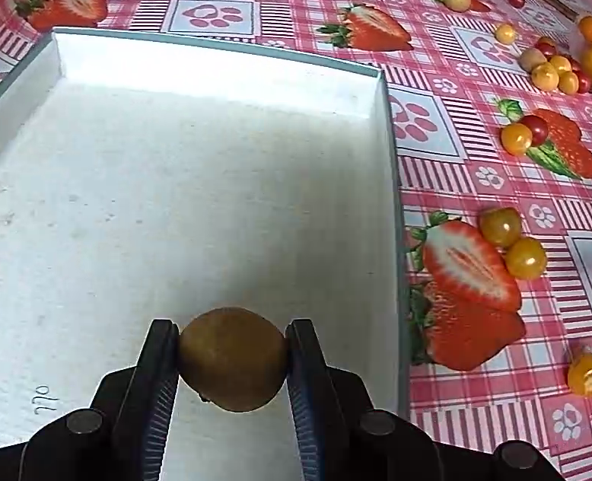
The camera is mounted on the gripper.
### What's nearer the camera in this picture, the brown fruit @ column 233, row 359 or point column 429, row 208?
the brown fruit @ column 233, row 359

### Give the pixel coordinates of the white tray.
column 386, row 165

